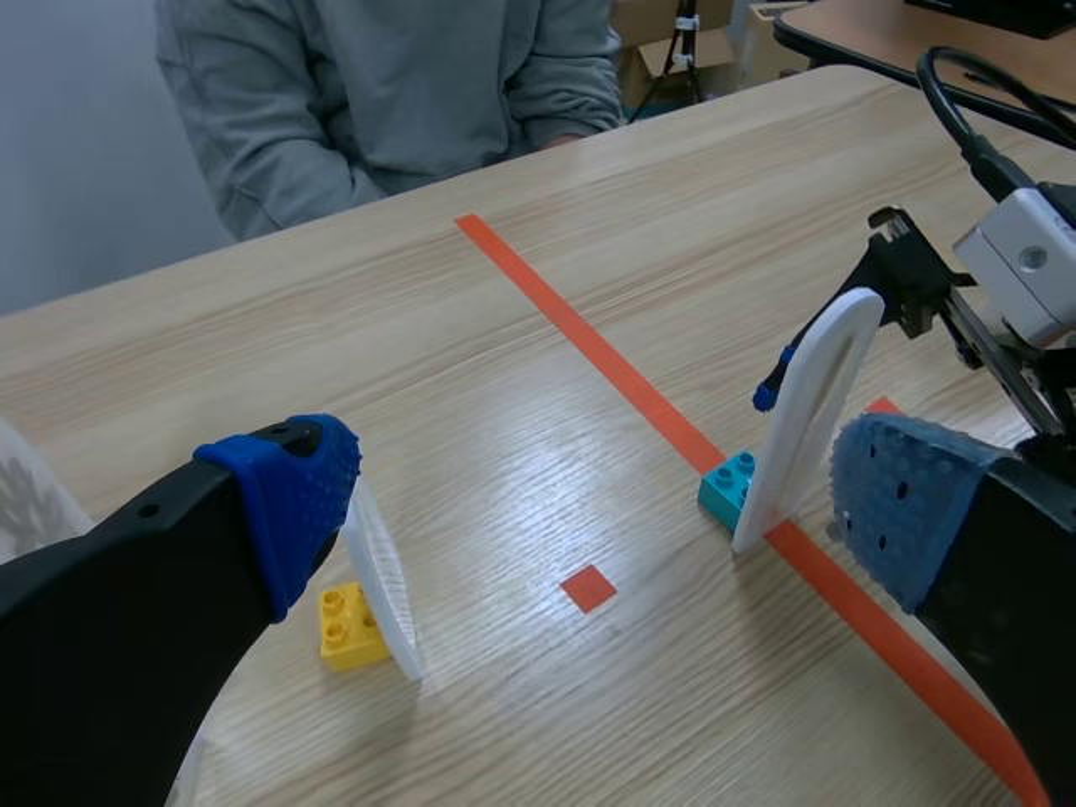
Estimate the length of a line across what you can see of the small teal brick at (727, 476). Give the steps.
Physical size ≈ 3.5 cm
Edge pixels: (714, 516), (735, 454)
Apparent size = √((735 − 714)² + (516 − 454)²) = 65 px
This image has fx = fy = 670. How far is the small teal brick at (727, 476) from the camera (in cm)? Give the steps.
Depth = focal length × physical size ÷ apparent size = 670 × 3.5 ÷ 65 = 36.1 cm
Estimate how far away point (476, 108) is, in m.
0.769
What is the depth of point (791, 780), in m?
0.262
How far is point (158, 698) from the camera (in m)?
0.075
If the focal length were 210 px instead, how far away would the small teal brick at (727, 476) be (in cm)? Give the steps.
Depth = focal length × physical size ÷ apparent size = 210 × 3.5 ÷ 65 = 11.3 cm
